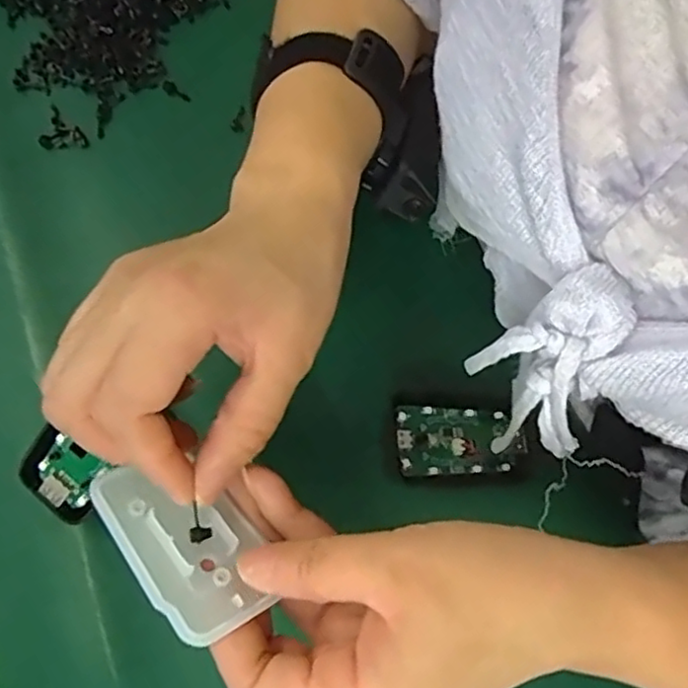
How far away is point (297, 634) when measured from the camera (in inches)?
9.16

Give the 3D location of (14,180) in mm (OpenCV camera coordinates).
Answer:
(-187, -93, 378)

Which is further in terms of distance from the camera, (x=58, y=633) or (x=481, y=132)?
(x=58, y=633)

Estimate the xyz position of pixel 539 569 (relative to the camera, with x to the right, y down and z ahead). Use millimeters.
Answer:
(57, 66, 196)

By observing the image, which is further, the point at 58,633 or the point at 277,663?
the point at 58,633

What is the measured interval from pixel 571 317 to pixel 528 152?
5.4 cm

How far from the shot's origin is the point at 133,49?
1.323ft

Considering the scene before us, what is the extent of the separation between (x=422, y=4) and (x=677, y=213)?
19.2cm

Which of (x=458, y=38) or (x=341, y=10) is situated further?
(x=341, y=10)

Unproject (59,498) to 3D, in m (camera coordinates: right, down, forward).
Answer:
(-0.129, 0.070, 0.305)

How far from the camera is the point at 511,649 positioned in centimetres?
18.9

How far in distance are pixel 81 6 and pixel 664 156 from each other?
367 millimetres

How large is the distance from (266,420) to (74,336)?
70 millimetres

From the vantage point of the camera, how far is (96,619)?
0.985 feet

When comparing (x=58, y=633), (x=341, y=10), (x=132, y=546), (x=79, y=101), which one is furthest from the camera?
(x=79, y=101)

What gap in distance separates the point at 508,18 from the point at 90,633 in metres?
0.297

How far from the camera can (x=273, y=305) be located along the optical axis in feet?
0.736

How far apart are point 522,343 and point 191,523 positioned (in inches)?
5.02

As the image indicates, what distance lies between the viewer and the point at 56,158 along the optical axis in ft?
1.272

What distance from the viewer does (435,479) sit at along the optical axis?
30.3 centimetres

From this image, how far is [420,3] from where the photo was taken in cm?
32.1

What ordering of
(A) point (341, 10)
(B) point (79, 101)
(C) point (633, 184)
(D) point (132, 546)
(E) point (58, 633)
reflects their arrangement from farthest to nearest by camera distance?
(B) point (79, 101)
(A) point (341, 10)
(E) point (58, 633)
(D) point (132, 546)
(C) point (633, 184)

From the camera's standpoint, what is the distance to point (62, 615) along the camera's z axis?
0.988 feet
